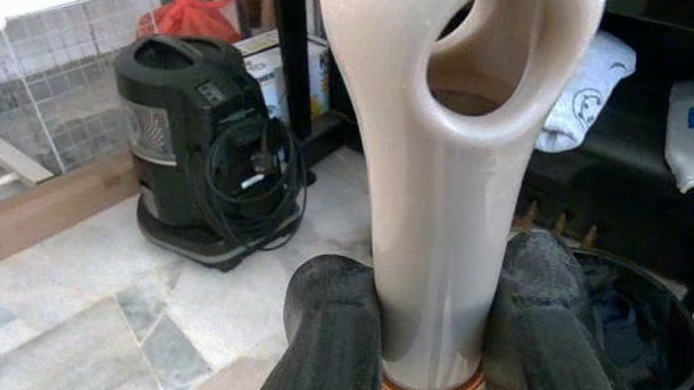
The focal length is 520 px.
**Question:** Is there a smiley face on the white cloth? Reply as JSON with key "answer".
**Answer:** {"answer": "yes"}

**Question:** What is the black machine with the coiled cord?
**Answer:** It looks like a vacuum cleaner.

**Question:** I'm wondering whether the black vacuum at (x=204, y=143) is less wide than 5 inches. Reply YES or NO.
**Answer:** NO.

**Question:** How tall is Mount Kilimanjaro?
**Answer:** Mount Kilimanjaro is about 5,895 metres tall.

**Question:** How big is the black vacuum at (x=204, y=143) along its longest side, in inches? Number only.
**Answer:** 18.2

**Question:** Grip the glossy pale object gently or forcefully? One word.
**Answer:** Gently

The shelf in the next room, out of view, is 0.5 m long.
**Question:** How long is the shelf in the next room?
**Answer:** The shelf is 0.5 m long.

